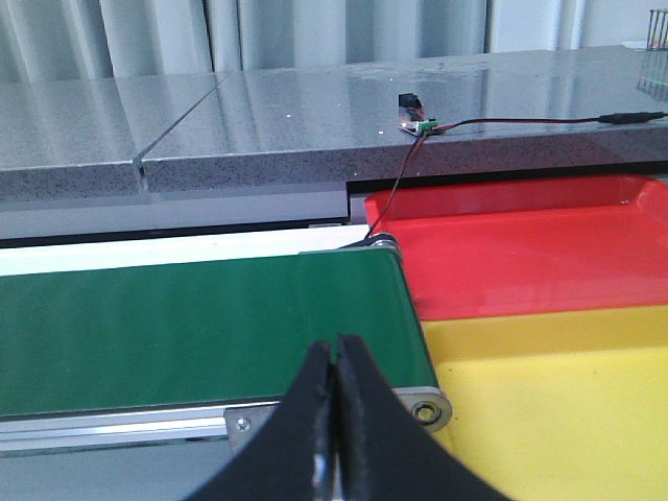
pre-approach gripper alignment for the yellow tray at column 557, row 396 - Right 145 mm / down 146 mm.
fingertips to the yellow tray along approach axis - 187 mm.
